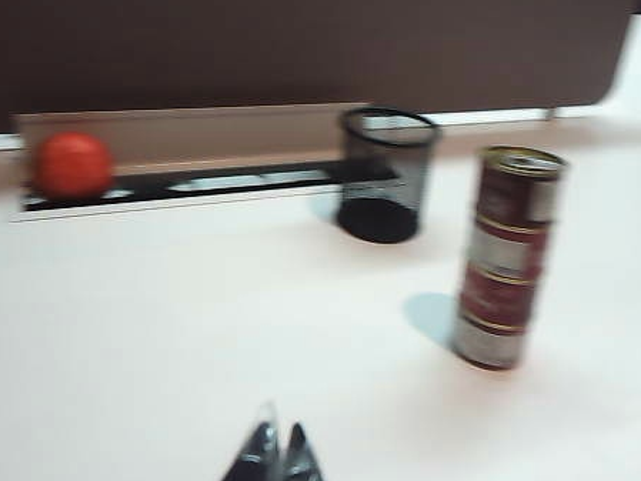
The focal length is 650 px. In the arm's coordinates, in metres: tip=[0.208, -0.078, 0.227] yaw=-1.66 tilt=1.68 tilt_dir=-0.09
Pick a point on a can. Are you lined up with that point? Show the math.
Can: pixel (520, 177)
Going straight down, the gripper lands: below the image
Offset right in the image: about 0.117 m
Offset up in the image: about 0.285 m
Image right, in the arm's axes = (cos(yaw), sin(yaw)) = (cos(-1.66), sin(-1.66)) = (-0.089, -0.996)
Image up, in the arm's axes = (-sin(yaw), cos(yaw)) = (0.996, -0.089)
Move = offset right * image right + offset up * image up = 0.117 * (-0.089, -0.996) + 0.285 * (0.996, -0.089) = (0.273, -0.142) m
Goal = tip + move = (0.208, -0.078) + (0.273, -0.142) = (0.481, -0.220) m
Distance to move = sqrt(0.273^2 + (-0.142)^2) = 0.308 m
Lined up (within 0.02 m)? 0.308 >= 0.02, so no
